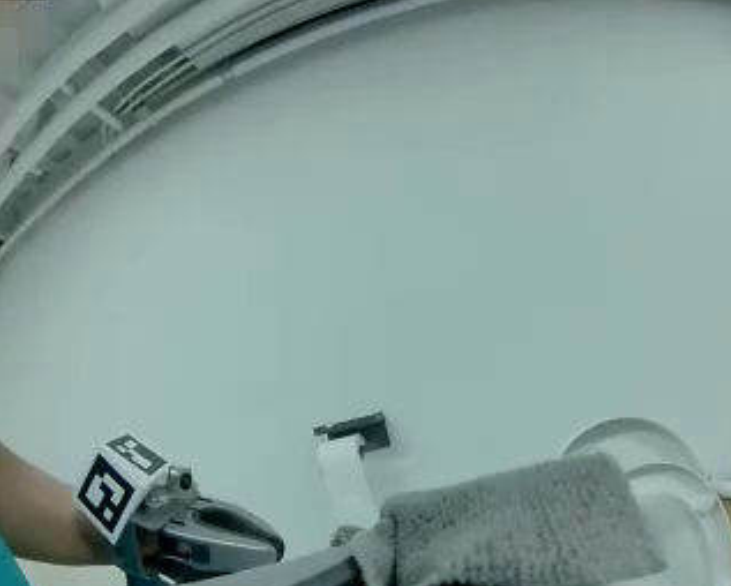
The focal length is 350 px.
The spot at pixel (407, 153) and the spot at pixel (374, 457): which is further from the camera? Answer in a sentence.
The spot at pixel (407, 153), it's more distant.
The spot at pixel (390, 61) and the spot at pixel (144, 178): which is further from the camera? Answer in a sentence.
The spot at pixel (144, 178), it's more distant.
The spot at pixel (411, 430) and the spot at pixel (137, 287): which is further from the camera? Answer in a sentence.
The spot at pixel (137, 287), it's more distant.
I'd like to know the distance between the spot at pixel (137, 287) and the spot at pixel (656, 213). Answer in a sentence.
They're about 186.9 centimetres apart.
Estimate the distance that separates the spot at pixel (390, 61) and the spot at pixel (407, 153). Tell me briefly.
Close to 44.8 centimetres.
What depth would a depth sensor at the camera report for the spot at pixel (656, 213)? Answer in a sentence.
The camera is 83.4 centimetres from the spot at pixel (656, 213).
